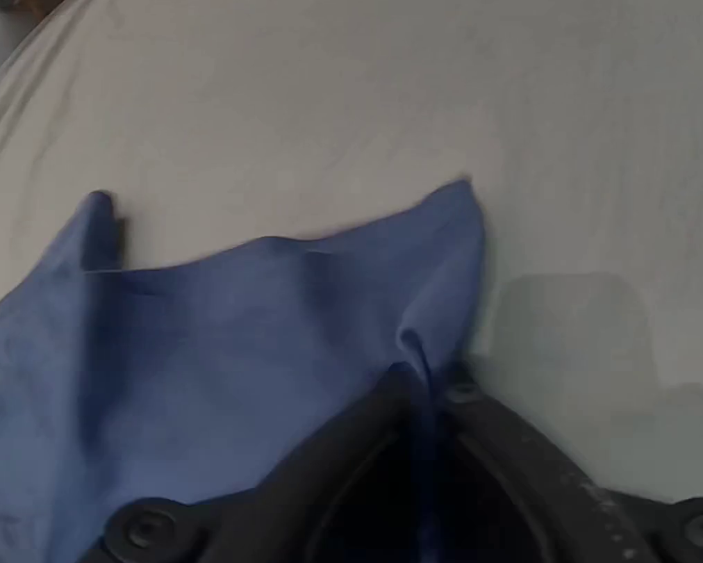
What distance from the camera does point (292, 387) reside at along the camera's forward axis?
0.129 meters

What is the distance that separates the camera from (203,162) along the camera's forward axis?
7.43 inches

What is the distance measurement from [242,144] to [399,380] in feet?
0.463

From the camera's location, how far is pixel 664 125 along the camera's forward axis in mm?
121

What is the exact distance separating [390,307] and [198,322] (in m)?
0.077

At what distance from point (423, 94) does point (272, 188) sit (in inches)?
3.21

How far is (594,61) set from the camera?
0.146m

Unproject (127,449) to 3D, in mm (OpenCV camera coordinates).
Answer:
(-93, 71, 140)

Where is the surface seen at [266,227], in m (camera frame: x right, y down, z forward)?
(-0.035, -0.021, 0.159)

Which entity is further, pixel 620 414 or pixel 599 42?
pixel 599 42

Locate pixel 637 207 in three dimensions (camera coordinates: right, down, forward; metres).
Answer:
(0.102, -0.023, 0.114)

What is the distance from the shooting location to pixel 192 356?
0.482 ft

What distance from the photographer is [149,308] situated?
16.1cm

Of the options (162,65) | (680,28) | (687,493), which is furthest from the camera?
(162,65)

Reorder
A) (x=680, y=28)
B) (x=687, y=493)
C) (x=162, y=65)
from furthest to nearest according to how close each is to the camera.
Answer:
(x=162, y=65) > (x=680, y=28) > (x=687, y=493)

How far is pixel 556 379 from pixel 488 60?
0.501ft

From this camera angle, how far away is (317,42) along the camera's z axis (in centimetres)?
21.2

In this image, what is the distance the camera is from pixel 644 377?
9.6cm

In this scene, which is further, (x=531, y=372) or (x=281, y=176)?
(x=281, y=176)

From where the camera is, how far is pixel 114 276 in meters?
0.169

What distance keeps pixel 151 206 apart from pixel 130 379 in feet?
0.281

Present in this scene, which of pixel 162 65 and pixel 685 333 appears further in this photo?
pixel 162 65
